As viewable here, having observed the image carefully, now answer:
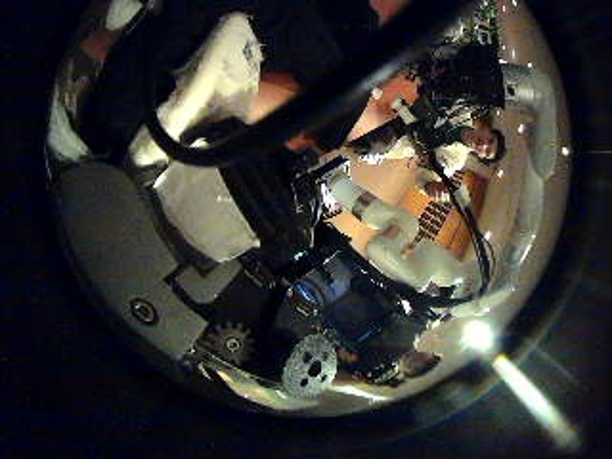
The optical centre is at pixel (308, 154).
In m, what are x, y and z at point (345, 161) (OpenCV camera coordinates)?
(0.134, 0.025, 0.517)

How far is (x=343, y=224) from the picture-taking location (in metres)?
2.321

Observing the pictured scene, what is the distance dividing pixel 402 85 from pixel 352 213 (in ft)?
1.708

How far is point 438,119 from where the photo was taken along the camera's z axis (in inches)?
6.87

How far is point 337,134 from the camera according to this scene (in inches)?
14.53

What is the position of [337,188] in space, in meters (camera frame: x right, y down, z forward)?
(0.102, 0.116, 0.490)

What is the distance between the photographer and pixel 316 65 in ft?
0.839

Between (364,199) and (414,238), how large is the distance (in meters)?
0.186

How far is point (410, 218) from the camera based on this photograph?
0.331m

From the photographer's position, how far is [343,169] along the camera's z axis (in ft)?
1.701

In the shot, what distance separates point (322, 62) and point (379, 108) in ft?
0.910

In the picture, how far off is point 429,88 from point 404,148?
0.934 metres

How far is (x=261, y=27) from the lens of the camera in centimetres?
17.8

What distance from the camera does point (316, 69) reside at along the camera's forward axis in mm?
259

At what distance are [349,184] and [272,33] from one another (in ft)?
1.528

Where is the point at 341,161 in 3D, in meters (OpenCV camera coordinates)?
(0.121, 0.025, 0.520)

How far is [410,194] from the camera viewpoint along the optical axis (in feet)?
13.774
